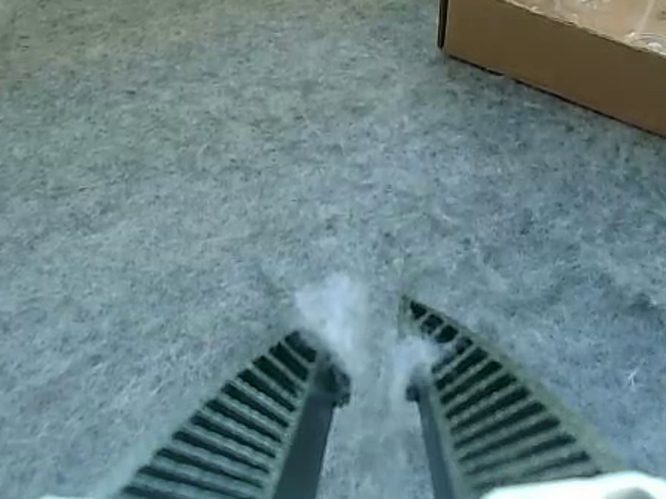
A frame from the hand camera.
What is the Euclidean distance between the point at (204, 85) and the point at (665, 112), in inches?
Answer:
7.9 inches
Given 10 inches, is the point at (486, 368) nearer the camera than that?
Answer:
yep
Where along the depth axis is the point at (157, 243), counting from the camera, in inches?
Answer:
10.0 inches
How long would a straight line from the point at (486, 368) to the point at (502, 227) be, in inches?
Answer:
5.6 inches
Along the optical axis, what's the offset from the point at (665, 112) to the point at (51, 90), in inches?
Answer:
2.1 inches
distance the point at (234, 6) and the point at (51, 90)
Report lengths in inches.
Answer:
4.0 inches
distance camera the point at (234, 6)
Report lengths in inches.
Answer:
13.8 inches
